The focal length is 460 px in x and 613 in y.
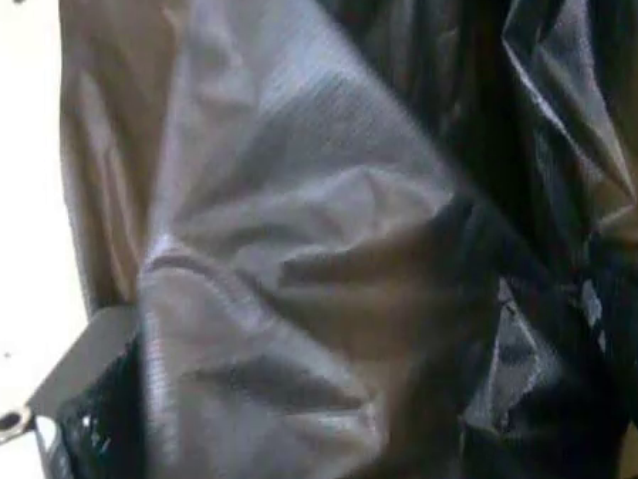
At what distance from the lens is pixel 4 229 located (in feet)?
1.245

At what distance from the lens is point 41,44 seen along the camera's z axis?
0.405 metres

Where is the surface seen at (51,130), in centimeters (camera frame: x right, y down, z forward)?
(-21.2, -6.5, 39.0)

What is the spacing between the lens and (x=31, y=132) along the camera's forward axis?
0.392 meters

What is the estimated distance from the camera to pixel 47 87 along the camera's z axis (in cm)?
39.7

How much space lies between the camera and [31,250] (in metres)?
0.374

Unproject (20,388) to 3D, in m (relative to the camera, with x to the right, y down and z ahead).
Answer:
(-0.218, 0.083, 0.352)

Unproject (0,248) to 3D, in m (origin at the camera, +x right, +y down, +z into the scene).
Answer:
(-0.245, 0.006, 0.377)

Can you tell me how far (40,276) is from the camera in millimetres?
369

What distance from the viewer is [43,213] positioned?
379mm

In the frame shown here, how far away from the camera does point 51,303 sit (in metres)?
0.364

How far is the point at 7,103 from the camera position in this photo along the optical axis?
1.308 ft
